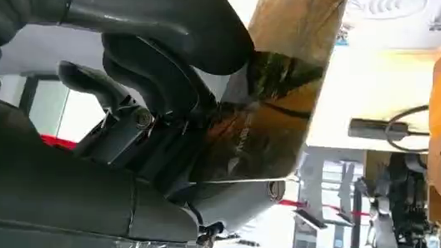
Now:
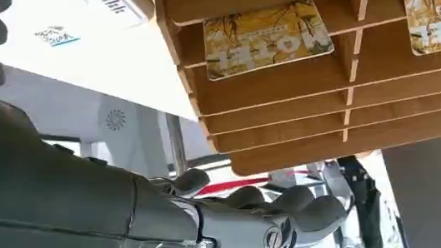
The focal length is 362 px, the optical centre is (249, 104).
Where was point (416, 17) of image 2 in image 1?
out of view
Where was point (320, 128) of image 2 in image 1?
out of view
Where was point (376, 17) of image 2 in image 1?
out of view
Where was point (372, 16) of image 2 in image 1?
out of view
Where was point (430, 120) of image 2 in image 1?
out of view
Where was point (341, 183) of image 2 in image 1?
[389, 241]
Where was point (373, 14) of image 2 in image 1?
out of view
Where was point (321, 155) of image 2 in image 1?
out of view
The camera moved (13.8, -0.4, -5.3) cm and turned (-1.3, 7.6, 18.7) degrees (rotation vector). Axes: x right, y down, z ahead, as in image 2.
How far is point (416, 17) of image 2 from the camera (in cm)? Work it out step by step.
Match in image 1: out of view, so can't triangulate
Depth: about 19.3 cm
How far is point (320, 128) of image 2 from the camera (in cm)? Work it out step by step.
Match in image 1: out of view, so can't triangulate
Depth: about 28.7 cm
